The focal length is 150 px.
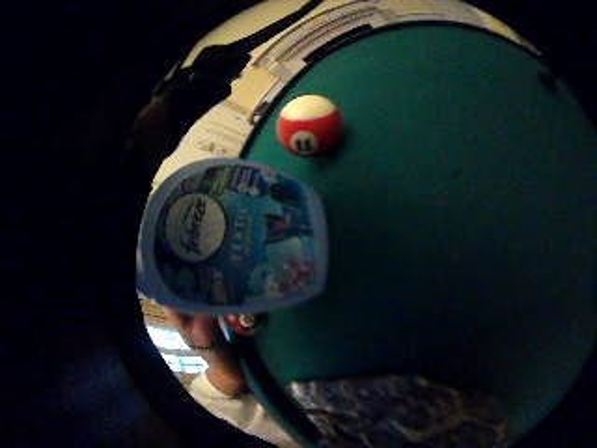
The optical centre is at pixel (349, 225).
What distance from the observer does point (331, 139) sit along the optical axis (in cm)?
10.8

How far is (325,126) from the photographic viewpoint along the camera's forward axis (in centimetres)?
9.7

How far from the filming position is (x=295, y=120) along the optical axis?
0.293 feet

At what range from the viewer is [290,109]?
3.45 inches

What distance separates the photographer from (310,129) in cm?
9.5

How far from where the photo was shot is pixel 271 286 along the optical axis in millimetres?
65
